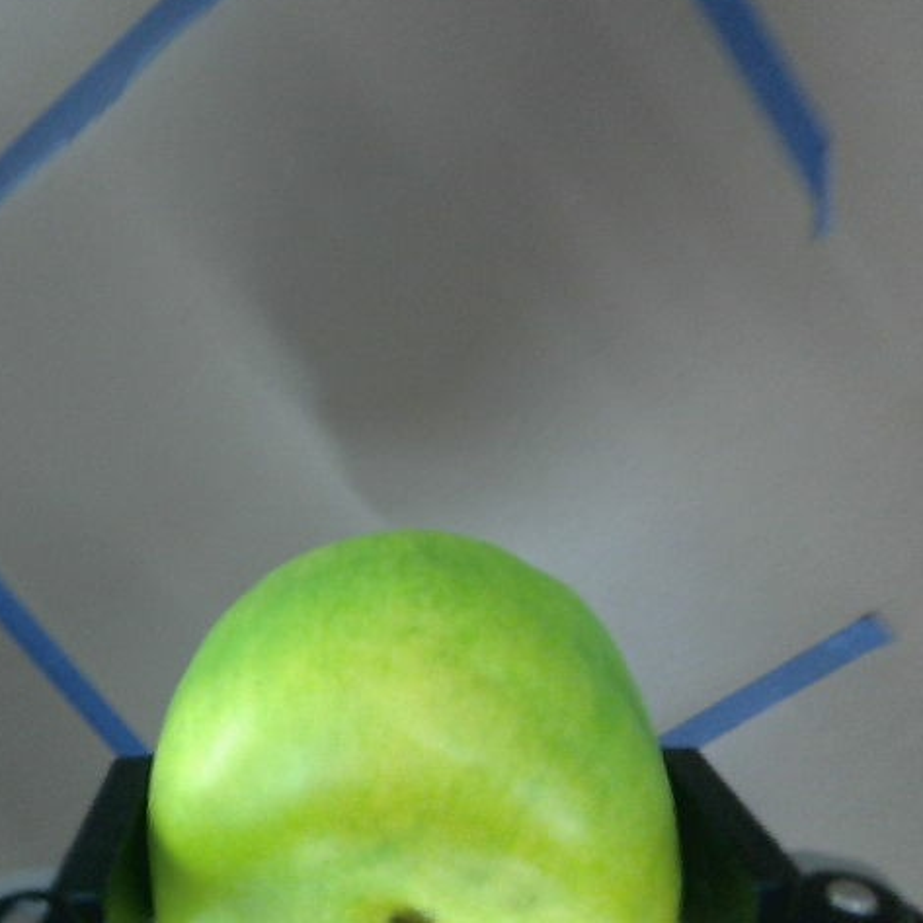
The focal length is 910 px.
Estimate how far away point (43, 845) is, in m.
0.293
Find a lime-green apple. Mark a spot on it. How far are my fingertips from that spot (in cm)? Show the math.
Where the fingertips would meet: at (400, 781), depth ~ 16.0 cm
Lime-green apple: at (410, 738), depth ~ 12.1 cm
Ahead = object depth - fingertip depth = 12.1 - 16.0 = -3.9 cm
Right of the fingertips ~ -0.1 cm
Down from the fingertips ~ -2.0 cm
Distance = sqrt(ahead**2 + right**2 + down**2) = sqrt((-3.9)**2 + (-0.1)**2 + (-2.0)**2) = 4.4 cm
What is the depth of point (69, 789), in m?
0.286
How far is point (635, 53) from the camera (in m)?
0.214
